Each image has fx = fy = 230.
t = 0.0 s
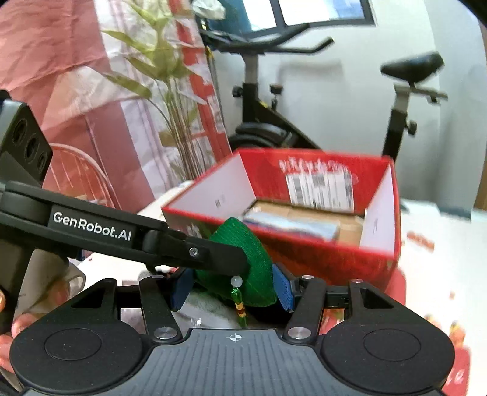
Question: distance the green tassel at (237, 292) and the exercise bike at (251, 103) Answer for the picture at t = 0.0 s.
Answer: 860 millimetres

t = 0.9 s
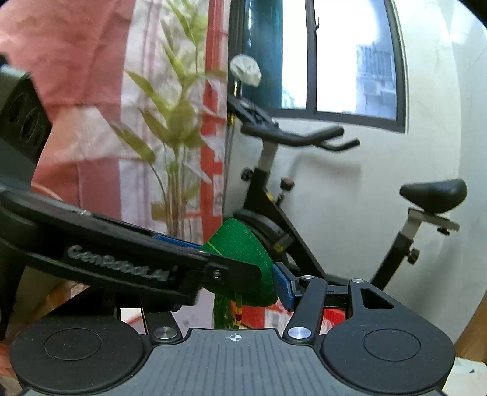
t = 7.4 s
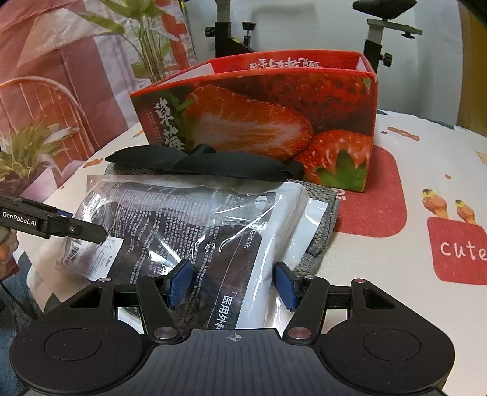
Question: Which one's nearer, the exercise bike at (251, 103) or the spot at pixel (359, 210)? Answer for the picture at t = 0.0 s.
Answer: the spot at pixel (359, 210)

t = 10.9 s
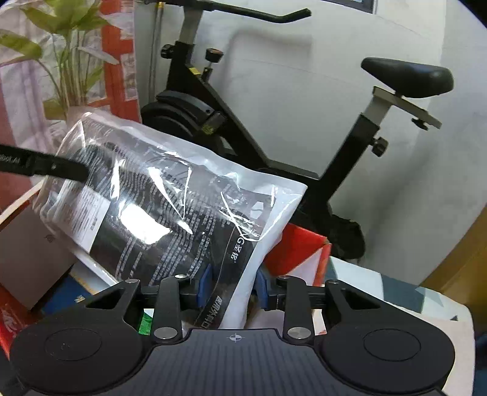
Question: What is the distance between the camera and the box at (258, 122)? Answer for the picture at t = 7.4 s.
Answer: 218 millimetres

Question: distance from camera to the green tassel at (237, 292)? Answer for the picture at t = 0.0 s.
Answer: 146 millimetres

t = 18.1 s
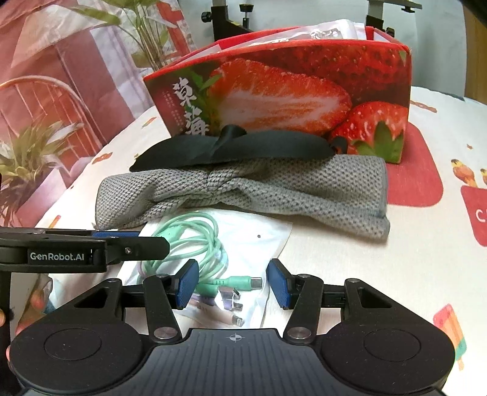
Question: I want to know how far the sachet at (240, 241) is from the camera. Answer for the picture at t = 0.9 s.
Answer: 156 millimetres

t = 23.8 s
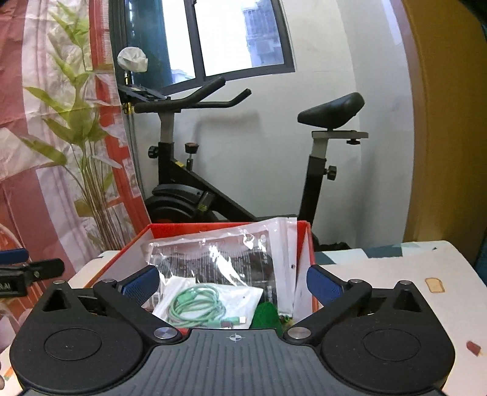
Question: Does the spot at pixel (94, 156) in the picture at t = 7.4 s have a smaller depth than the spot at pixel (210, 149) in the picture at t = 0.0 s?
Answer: yes

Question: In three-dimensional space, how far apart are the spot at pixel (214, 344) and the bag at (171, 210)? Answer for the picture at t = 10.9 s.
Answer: 111 millimetres

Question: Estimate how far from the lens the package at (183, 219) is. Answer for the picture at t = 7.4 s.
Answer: 175 millimetres

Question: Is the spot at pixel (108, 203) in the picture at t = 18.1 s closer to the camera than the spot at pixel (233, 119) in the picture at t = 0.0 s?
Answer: yes

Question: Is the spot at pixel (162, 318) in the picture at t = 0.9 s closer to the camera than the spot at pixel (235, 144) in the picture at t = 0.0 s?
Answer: yes

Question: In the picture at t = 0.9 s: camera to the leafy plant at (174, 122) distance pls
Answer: 582 millimetres

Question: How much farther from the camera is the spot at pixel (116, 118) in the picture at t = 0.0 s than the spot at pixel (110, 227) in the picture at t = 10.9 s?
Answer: 326 millimetres

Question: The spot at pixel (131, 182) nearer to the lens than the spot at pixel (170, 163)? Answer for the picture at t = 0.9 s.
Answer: yes

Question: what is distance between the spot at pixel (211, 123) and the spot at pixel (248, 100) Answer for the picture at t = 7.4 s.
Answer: 58 millimetres

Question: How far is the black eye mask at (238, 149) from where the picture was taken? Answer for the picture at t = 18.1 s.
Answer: 188 millimetres

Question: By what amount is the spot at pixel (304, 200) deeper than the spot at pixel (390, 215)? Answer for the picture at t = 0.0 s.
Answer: 213 millimetres

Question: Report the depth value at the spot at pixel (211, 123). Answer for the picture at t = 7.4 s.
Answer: 245 millimetres

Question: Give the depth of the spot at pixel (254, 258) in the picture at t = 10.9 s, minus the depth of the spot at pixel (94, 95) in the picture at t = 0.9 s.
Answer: -244 millimetres

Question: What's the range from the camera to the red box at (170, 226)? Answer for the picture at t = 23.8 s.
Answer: 420 millimetres

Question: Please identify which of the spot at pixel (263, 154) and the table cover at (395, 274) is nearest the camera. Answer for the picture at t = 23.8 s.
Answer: the table cover at (395, 274)

